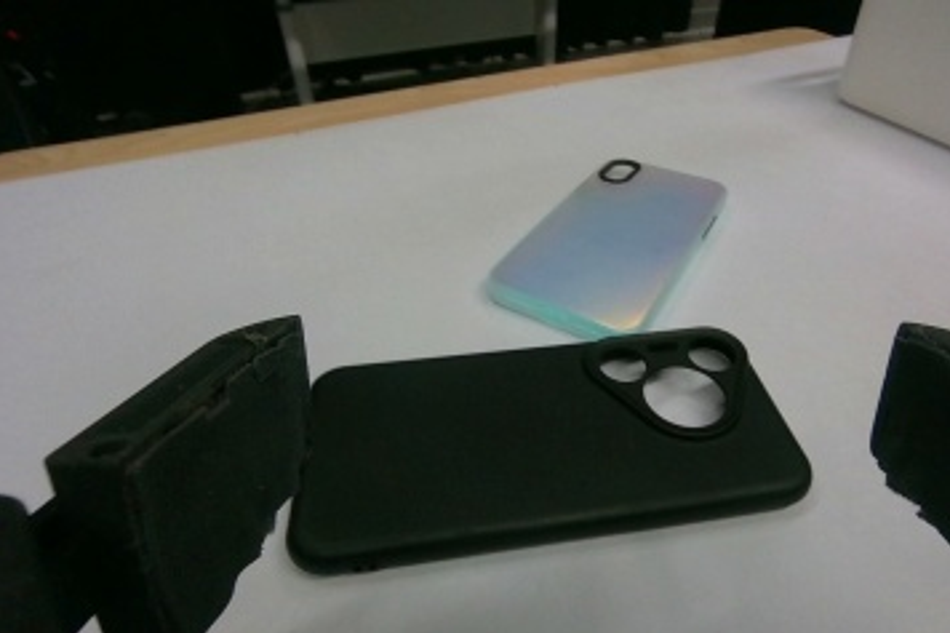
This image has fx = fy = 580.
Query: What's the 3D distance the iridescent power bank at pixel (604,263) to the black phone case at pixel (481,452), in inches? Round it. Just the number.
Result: 5
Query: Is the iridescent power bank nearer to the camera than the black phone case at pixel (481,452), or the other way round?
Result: black phone case
